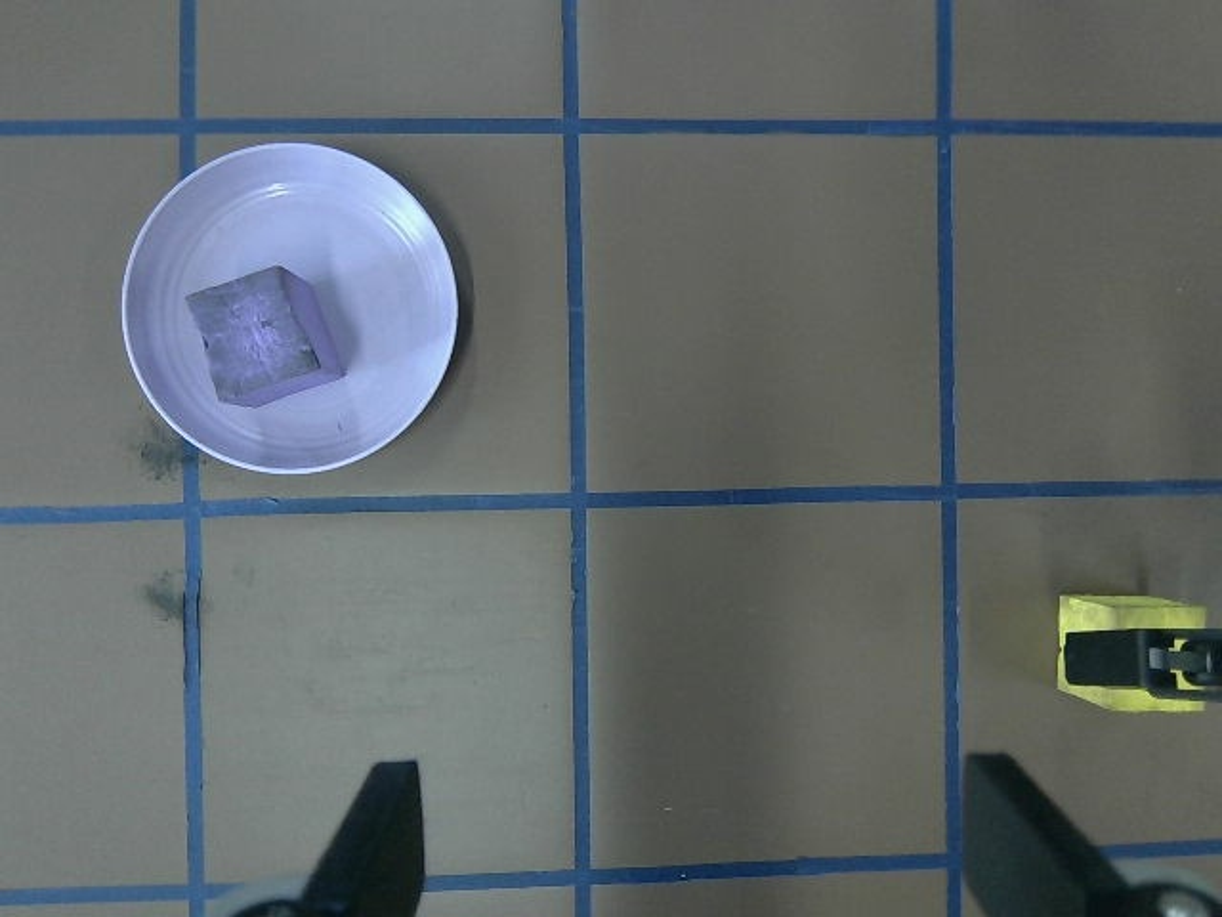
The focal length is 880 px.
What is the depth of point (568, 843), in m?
0.56
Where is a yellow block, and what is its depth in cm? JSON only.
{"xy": [1083, 612], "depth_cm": 54.9}
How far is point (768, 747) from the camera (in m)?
0.56
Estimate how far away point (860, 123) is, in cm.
57.4
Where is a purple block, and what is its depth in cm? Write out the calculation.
Location: (270, 348)
Edges: (207, 355), (321, 317)
Size in pixels = sqrt((321 - 207)^2 + (355 - 317)^2) = 120 px
Real size: about 6.8 cm
Distance from the camera = focal length * real size / size in pixels = 880 * 6.8 / 120 = 49.9 cm
